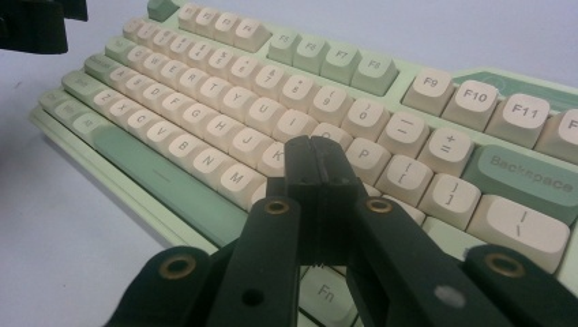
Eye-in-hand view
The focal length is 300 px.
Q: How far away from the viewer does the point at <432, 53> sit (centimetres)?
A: 19.9 cm
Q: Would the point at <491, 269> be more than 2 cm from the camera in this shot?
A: Yes
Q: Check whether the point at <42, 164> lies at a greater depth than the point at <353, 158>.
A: Yes
